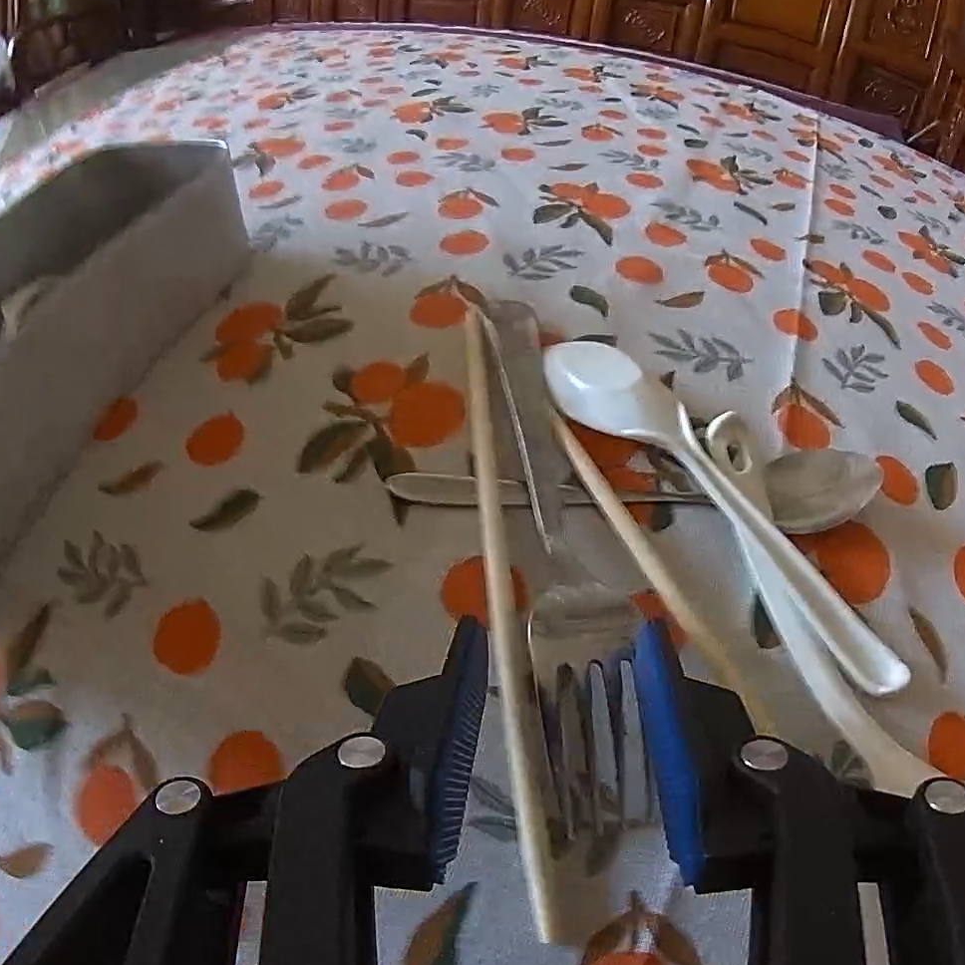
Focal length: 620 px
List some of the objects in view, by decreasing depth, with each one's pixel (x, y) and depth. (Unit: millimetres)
white plastic spoon: [595, 385], 179 mm
metal spoon: [816, 491], 174 mm
wooden chopstick: [643, 551], 159 mm
metal fork: [581, 630], 149 mm
white plastic spoon: [866, 661], 143 mm
wooden chopstick: [522, 735], 131 mm

